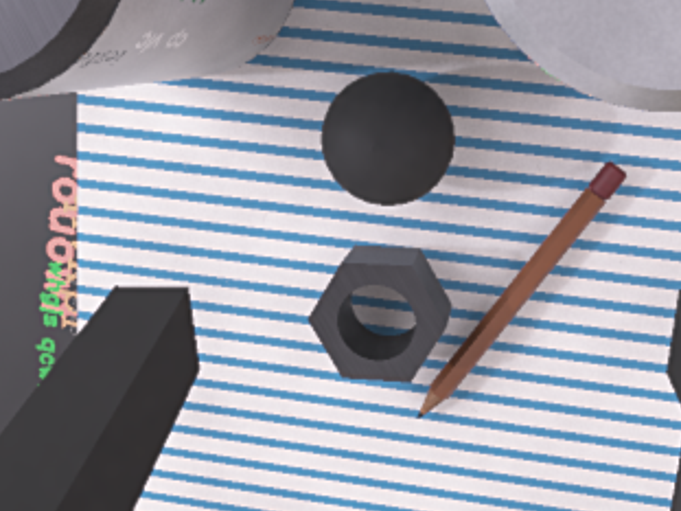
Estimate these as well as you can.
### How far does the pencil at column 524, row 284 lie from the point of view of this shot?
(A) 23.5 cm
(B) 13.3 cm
A

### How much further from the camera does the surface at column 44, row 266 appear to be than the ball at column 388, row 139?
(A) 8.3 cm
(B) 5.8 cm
A

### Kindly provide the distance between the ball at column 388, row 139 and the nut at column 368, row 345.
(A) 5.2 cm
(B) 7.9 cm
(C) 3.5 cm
B

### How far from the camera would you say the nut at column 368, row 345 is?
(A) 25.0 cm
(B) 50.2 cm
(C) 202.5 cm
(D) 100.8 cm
A

